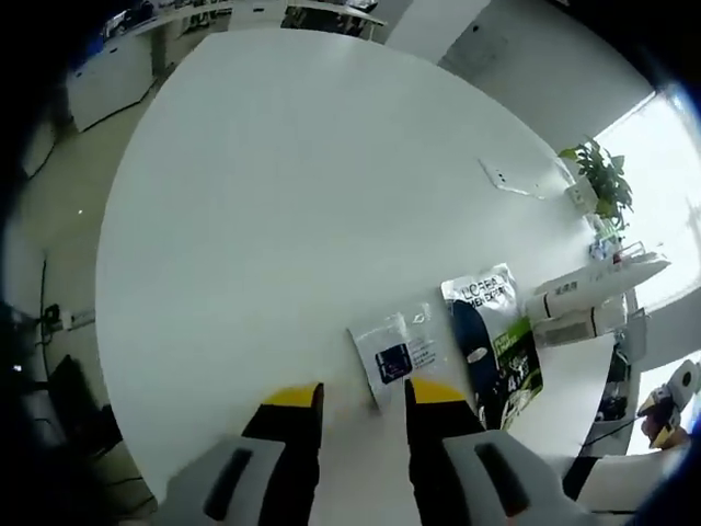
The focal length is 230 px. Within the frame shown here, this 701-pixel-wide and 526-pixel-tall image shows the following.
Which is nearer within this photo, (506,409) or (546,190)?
(506,409)

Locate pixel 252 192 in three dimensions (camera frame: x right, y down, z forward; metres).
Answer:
(-0.078, -0.062, 0.147)

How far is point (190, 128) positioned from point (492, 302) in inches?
13.06

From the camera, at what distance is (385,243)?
172mm

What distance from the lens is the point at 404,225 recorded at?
185 millimetres

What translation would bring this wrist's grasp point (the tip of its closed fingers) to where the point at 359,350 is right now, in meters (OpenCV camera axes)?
(0.002, -0.005, 0.015)

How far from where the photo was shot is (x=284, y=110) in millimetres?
184

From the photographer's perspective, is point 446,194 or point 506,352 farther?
point 446,194

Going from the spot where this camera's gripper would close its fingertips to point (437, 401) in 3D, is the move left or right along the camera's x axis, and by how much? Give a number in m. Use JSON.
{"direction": "right", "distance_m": 0.036}

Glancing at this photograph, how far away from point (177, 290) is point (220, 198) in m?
0.071

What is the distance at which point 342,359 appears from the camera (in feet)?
0.444

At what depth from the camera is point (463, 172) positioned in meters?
0.256

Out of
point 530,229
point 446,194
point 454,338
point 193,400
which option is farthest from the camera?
point 530,229

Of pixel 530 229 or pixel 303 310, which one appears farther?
pixel 530 229

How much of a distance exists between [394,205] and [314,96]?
0.174 meters

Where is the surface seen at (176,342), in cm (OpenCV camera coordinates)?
(-10.9, 3.8, 10.1)

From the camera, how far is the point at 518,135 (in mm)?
548

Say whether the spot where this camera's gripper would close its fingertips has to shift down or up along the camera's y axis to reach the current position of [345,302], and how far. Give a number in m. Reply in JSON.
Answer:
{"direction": "up", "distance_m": 0.034}

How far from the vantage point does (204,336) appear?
10.9cm

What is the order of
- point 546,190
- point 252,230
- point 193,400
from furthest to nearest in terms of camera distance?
point 546,190 → point 252,230 → point 193,400

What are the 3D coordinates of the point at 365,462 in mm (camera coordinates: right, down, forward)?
(3, 121, 116)

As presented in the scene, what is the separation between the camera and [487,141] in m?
0.350

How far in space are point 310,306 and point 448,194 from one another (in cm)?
18.5

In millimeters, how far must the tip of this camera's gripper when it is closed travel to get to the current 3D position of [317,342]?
28

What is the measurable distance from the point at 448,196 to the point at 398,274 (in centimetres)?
11.9

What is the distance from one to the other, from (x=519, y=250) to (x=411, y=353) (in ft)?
0.719

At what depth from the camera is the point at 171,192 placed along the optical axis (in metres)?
0.122
